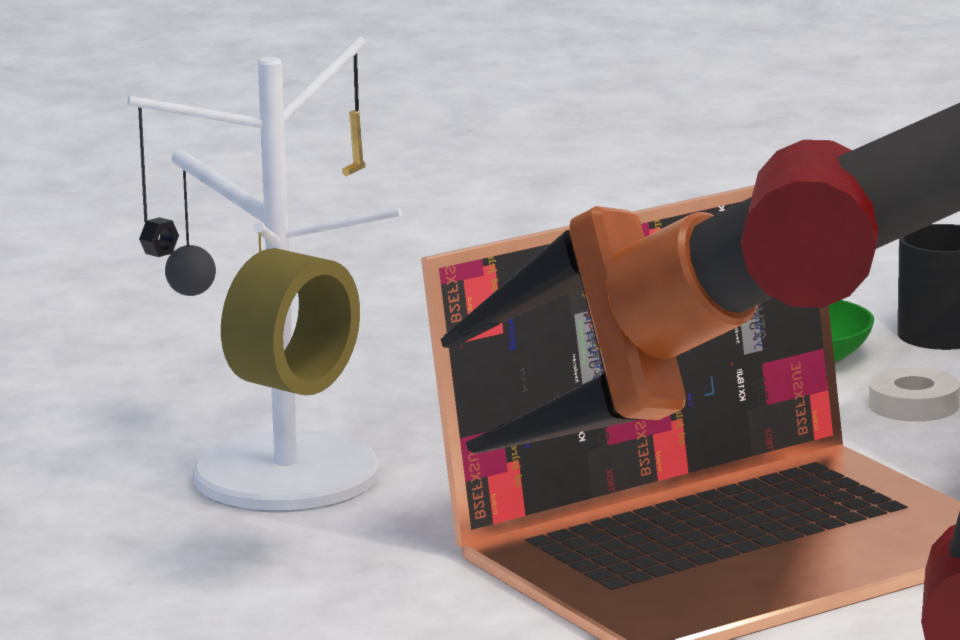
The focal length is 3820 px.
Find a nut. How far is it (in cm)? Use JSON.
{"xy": [152, 237], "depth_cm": 281.0}
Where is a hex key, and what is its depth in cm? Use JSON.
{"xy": [355, 145], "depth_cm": 290.8}
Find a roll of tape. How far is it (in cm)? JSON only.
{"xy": [914, 394], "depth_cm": 300.7}
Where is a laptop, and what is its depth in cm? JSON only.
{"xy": [678, 488], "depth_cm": 284.9}
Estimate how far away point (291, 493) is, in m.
2.851
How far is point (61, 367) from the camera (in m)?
3.164
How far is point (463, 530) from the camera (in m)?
2.756
